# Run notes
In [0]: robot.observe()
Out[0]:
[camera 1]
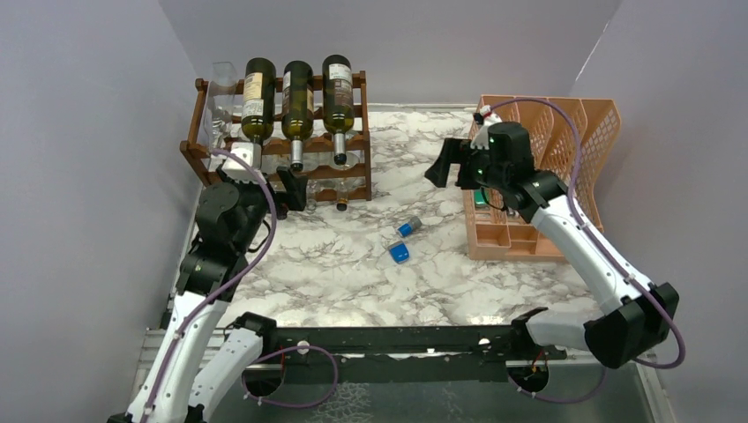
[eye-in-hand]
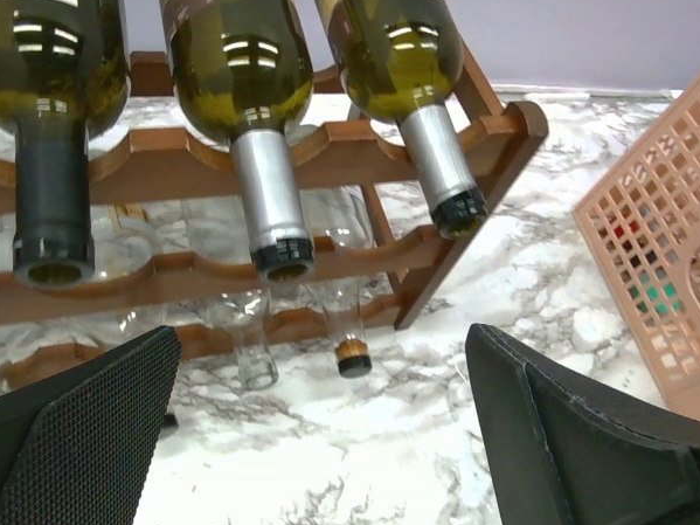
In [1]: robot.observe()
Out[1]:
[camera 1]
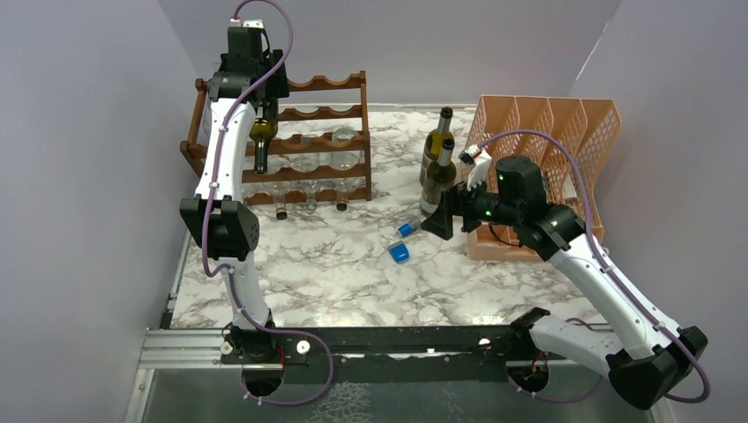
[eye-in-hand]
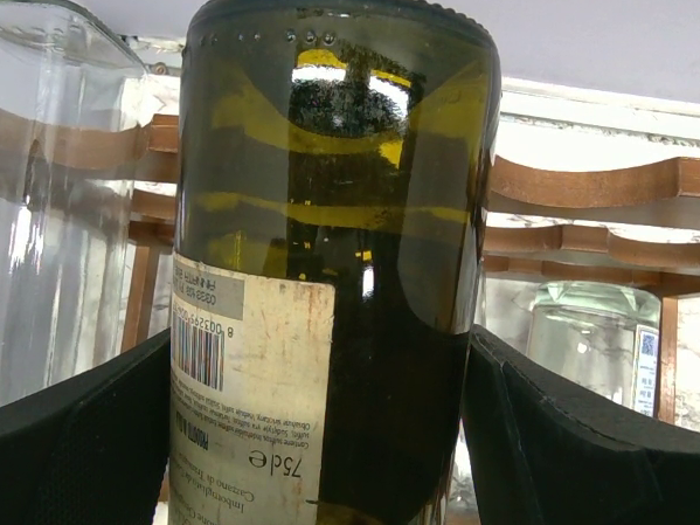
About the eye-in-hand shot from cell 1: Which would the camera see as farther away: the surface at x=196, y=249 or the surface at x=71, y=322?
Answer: surface at x=71, y=322
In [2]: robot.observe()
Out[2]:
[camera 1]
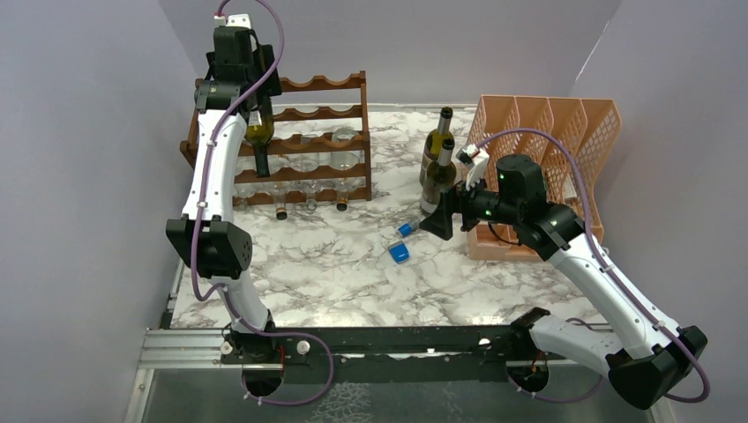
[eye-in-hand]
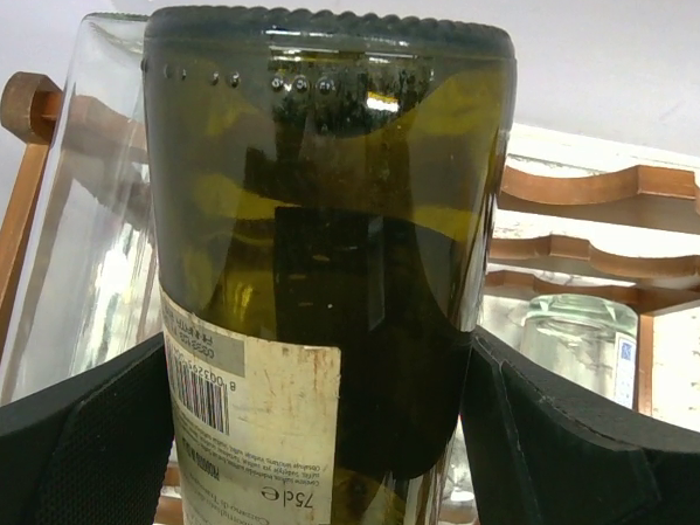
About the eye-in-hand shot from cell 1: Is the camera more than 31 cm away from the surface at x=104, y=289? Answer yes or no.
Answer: No.
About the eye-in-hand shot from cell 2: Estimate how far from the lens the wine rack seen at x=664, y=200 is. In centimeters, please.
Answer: 23.1
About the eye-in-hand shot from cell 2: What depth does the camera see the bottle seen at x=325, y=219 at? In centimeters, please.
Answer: 8.0
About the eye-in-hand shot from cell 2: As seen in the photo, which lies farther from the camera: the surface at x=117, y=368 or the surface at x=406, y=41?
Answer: surface at x=117, y=368
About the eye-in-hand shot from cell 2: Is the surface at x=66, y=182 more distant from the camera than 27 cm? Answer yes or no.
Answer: No.
